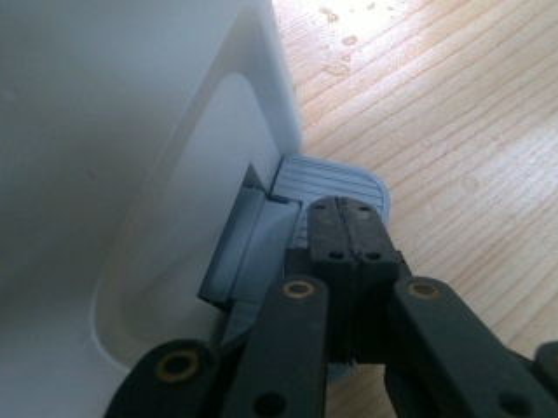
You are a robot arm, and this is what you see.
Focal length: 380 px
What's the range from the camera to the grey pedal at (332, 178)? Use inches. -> 5.0in.
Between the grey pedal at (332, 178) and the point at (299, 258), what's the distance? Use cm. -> 4.8cm.
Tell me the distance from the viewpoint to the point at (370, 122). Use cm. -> 14.8cm.
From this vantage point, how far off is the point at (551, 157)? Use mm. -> 125mm.
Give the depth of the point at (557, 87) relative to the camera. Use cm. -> 13.5cm.
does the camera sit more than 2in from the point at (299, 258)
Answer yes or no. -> Yes.
